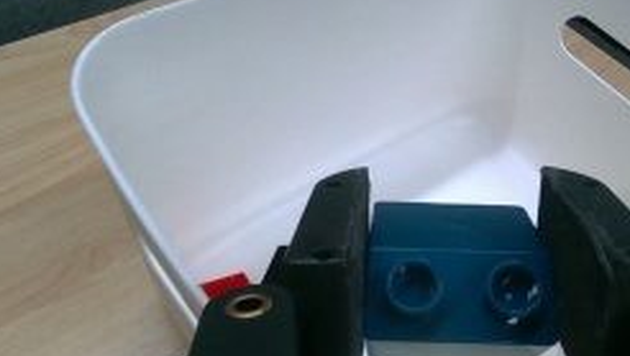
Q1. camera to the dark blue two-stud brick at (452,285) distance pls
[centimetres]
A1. Roughly 9 centimetres.

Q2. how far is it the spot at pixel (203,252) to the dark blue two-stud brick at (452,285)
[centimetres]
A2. Roughly 23 centimetres.

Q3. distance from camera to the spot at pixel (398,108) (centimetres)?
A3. Roughly 35 centimetres.

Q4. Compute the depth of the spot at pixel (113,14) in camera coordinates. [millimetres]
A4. Roughly 424 millimetres.

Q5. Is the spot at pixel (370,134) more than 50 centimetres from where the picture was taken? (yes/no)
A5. No.

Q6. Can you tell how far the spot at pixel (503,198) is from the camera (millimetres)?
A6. Roughly 345 millimetres.

